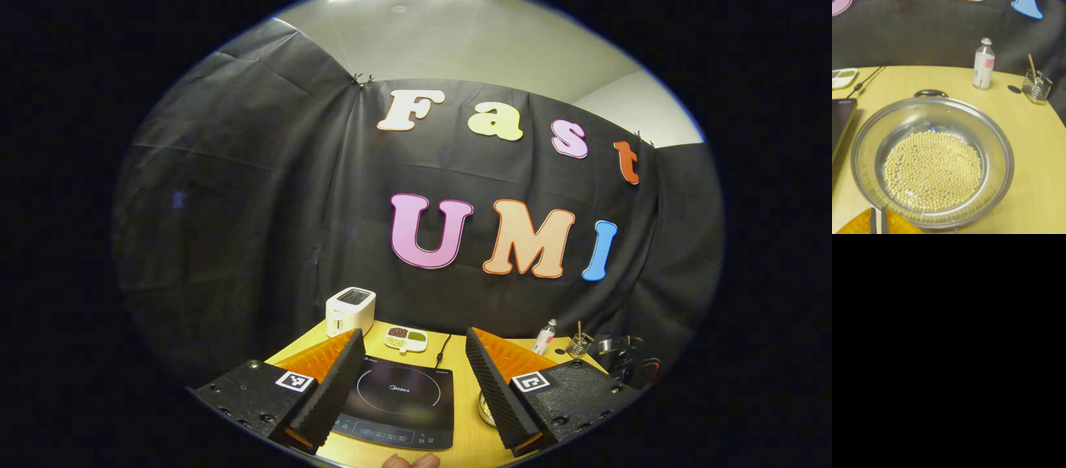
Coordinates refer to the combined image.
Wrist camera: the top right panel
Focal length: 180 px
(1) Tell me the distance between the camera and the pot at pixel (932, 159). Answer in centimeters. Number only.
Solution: 32.9
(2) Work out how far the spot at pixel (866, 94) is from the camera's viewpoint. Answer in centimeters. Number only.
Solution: 50.2
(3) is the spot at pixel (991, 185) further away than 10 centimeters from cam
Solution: Yes.
